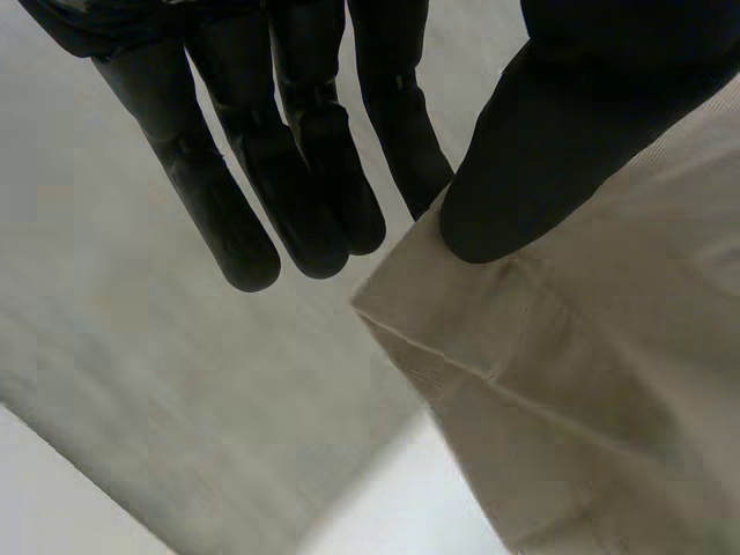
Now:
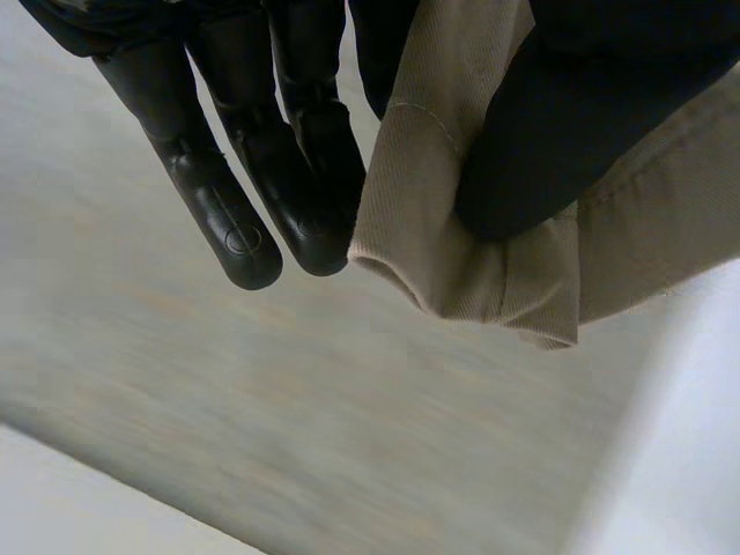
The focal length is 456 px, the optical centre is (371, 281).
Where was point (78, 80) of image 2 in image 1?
out of view
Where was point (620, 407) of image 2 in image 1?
[399, 408]
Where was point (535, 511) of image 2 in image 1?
[302, 472]
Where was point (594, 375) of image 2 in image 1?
[389, 376]
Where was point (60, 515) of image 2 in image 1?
out of view
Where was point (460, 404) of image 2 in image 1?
[273, 364]
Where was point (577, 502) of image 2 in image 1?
[338, 474]
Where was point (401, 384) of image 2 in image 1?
[229, 330]
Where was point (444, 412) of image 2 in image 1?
[257, 366]
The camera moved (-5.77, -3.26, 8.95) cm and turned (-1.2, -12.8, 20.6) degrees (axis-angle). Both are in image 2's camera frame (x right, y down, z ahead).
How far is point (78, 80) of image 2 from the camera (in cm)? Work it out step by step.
Match in image 1: out of view, so can't triangulate
Depth by eye ≈ 57.1 cm
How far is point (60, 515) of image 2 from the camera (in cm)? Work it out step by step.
Match in image 1: out of view, so can't triangulate
Depth by eye ≈ 56.1 cm
